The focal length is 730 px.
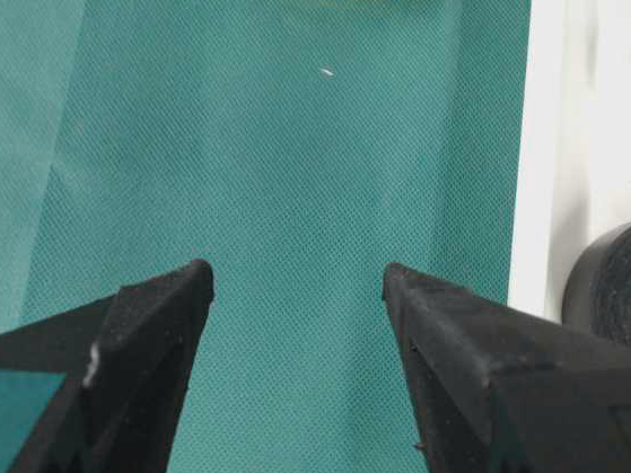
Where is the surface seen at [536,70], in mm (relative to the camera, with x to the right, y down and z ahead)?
(79, -59, 263)

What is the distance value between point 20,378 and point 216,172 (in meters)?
0.165

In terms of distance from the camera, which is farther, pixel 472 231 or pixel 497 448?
pixel 472 231

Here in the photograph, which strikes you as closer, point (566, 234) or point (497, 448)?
point (497, 448)

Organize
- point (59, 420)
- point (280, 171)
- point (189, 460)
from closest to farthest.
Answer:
point (59, 420), point (189, 460), point (280, 171)

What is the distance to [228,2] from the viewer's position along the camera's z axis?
0.848 feet

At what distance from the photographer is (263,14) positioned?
25.9 centimetres

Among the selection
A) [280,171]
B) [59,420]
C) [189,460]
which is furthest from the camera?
[280,171]

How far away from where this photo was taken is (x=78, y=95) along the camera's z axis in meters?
0.245

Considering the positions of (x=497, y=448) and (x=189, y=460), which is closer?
(x=497, y=448)

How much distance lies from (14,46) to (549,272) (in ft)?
0.641

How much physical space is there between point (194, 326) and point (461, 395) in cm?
5.6

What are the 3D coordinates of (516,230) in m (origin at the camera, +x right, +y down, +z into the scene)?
(0.069, -0.002, 0.251)

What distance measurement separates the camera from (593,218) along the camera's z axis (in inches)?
10.11

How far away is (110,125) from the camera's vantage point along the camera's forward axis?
244mm

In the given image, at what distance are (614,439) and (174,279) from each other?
82 mm

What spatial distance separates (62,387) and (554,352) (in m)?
0.061

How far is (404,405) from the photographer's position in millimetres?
238

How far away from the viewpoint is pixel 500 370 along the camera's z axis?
0.091m

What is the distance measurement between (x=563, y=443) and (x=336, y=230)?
0.565 ft

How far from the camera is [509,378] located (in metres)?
0.088

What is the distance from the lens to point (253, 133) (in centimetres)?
25.0

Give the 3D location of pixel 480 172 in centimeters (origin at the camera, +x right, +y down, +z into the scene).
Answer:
(5.8, -2.3, 25.8)
